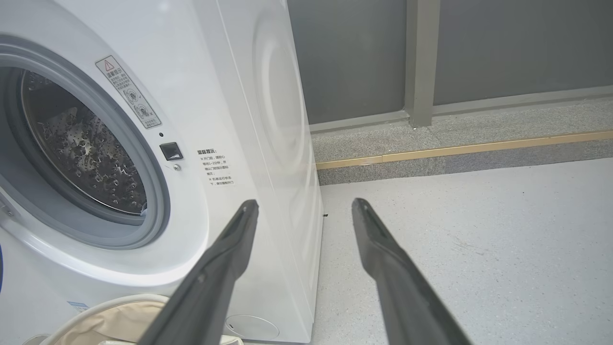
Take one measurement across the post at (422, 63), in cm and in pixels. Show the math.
Physical span ~ 11.8 cm
Opposite edges: (406, 63), (436, 63)
Apparent span = 436 - 406 = 30 px
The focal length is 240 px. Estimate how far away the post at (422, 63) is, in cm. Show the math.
Distance from the camera = focal length * physical span / apparent span = 240 * 11.8 / 30 = 94.4 cm
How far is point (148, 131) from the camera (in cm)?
27.7
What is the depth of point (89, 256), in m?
0.43
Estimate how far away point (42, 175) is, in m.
0.41
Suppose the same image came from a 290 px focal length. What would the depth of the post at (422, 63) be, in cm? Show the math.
Distance from the camera = focal length * physical span / apparent span = 290 * 11.8 / 30 = 114.1 cm
